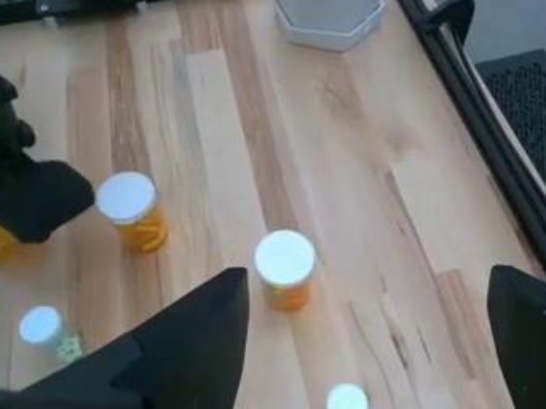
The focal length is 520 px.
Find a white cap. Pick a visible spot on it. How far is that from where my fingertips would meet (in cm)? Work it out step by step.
Where the fingertips would meet: pixel (366, 286), depth ≈ 10.9 cm
White cap: pixel (284, 253), depth ≈ 38.8 cm
Ahead = object depth − fingertip depth = 38.8 − 10.9 = 27.9 cm
Right of the fingertips ≈ -3.4 cm
Down from the fingertips ≈ 2.2 cm
Total distance = √(ahead² + right² + down²) = √(27.9² + (-3.4)² + 2.2²) = 28.2 cm
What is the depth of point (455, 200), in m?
0.494
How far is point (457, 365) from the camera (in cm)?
41.0
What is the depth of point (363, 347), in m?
0.417
